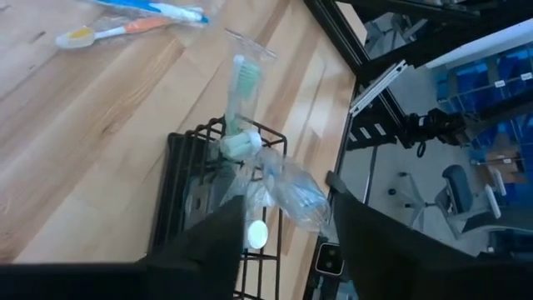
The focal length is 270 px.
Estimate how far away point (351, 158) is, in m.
2.186
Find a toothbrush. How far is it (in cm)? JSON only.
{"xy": [78, 38], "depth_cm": 23.0}
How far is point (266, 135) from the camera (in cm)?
39.1
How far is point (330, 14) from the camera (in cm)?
56.0
